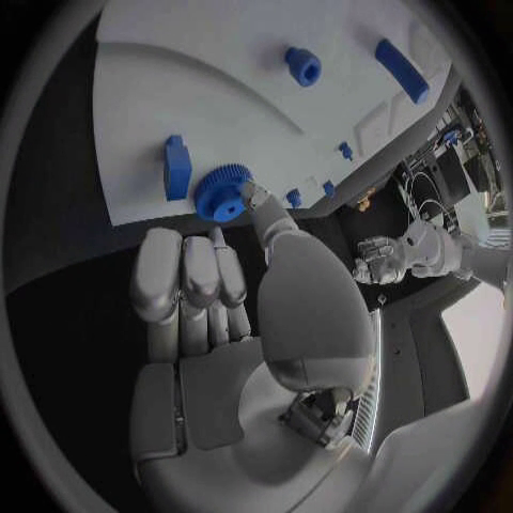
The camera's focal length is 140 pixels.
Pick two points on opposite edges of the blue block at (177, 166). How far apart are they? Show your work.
True size ≈ 3.2 cm
Edges: (177, 135), (177, 200)
Size in pixels = 200 − 135 = 65 px
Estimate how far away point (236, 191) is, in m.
0.123
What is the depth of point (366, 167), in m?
0.283
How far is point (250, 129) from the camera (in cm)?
9.1
